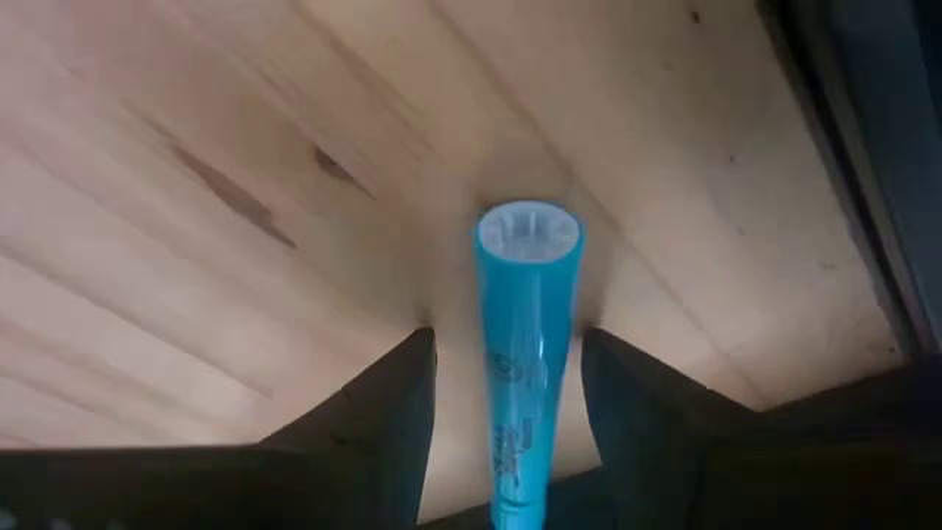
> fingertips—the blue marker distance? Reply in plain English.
The straight-line distance between the gripper tips and the blue marker is 3.9 cm.
